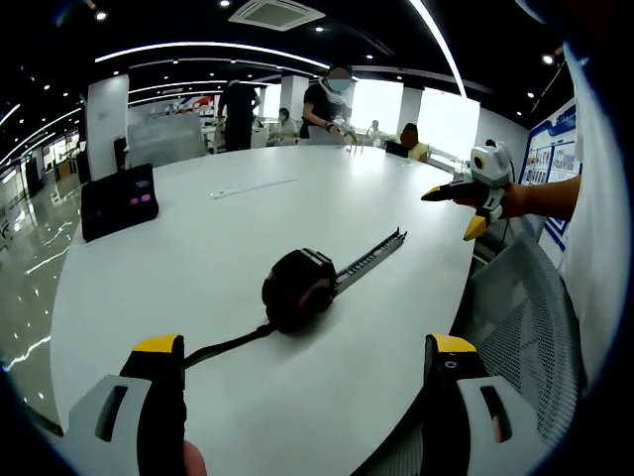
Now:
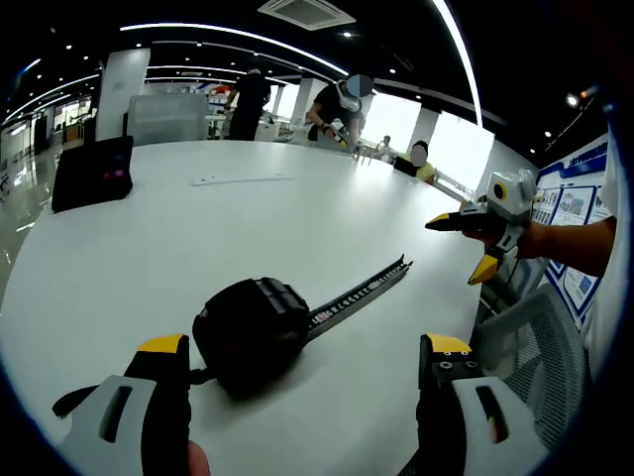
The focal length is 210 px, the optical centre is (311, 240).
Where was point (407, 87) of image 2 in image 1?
[387, 70]
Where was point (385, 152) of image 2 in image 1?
[376, 136]
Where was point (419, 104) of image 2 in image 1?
[401, 84]
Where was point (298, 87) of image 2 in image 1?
[280, 86]
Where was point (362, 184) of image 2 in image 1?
[358, 172]
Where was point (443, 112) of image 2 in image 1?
[426, 88]
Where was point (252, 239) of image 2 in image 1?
[277, 233]
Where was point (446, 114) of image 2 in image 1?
[429, 90]
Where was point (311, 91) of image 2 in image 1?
[294, 89]
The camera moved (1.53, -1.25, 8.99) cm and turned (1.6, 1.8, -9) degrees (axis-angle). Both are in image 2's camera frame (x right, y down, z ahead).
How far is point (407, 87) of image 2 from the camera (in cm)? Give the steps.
Same point in image 1: (387, 70)
Lens distortion: too large to triangulate
Depth by eye ~ 391.2 cm
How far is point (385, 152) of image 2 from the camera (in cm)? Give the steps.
Same point in image 1: (376, 136)
Lens distortion: too large to triangulate
Depth by eye ~ 458.5 cm
